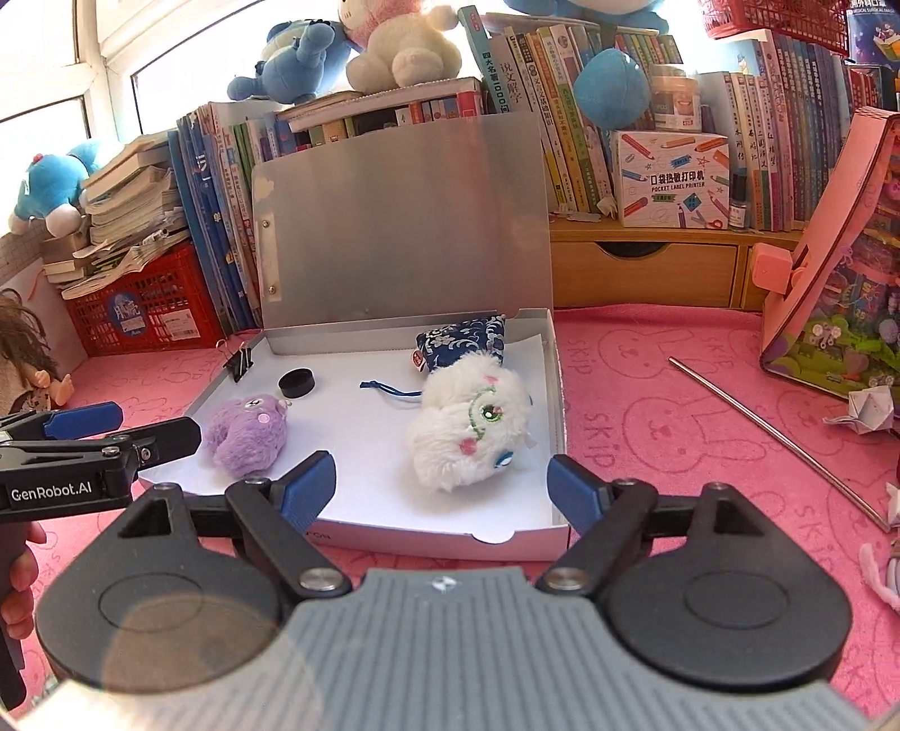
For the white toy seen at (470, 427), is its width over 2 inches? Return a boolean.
True
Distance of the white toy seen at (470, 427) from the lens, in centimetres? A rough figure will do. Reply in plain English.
In camera coordinates, the white toy seen at (470, 427) has a depth of 24 centimetres.
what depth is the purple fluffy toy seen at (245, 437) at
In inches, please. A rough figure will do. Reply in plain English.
Along the camera's viewing axis, the purple fluffy toy seen at (245, 437) is 11 inches out.
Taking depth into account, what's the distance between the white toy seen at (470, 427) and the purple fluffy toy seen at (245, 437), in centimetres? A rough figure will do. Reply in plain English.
A straight line from the white toy seen at (470, 427) to the purple fluffy toy seen at (245, 437) would be 16 centimetres long.
